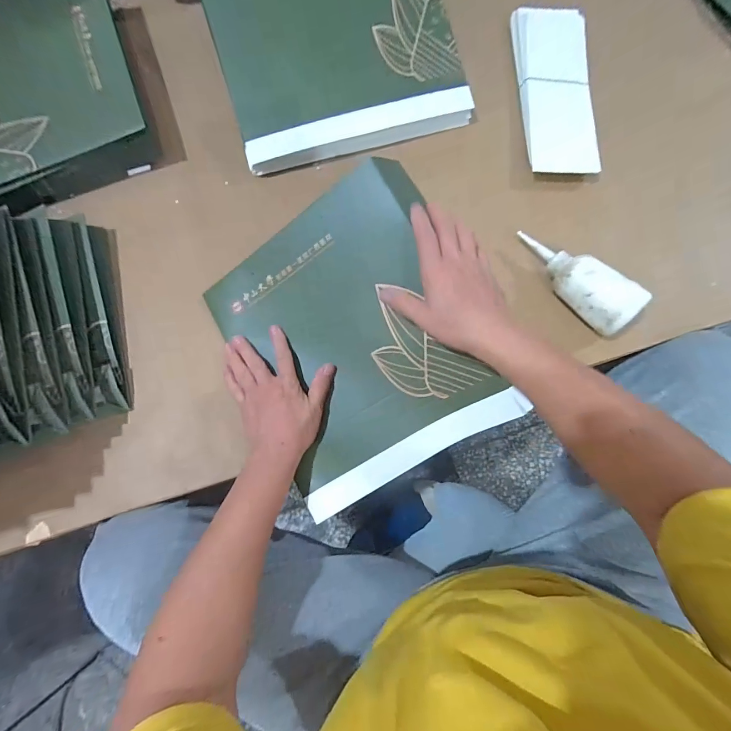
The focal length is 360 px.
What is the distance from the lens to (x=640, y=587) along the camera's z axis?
36.3 cm

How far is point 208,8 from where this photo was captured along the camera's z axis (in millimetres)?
503

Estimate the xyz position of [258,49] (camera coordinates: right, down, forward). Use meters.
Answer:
(-0.153, -0.449, 0.514)

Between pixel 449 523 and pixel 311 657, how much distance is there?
0.270m

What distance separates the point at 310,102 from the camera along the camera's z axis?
1.695ft

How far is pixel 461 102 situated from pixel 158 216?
45.1cm

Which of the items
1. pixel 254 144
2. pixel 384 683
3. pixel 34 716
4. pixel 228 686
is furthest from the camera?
pixel 34 716

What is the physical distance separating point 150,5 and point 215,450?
2.343ft

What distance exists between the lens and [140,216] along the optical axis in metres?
0.486

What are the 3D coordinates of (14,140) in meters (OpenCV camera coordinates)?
(-0.455, -0.291, 0.469)

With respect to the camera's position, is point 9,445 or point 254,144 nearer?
point 9,445

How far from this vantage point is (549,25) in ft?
1.781

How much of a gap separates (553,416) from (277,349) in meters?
0.303

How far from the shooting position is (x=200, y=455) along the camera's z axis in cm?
45.0

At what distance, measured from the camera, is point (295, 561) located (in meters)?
0.416

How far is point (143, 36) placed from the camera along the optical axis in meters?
0.570

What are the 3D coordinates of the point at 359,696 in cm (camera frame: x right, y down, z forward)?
(-0.4, 21.3, 23.2)

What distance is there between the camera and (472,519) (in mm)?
544

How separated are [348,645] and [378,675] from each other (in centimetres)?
16.4

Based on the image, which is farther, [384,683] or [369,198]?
[369,198]

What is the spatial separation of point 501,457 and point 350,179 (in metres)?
0.933

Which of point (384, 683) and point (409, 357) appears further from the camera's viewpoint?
point (409, 357)

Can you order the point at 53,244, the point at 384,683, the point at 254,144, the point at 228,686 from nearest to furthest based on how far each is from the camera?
the point at 384,683 → the point at 228,686 → the point at 53,244 → the point at 254,144
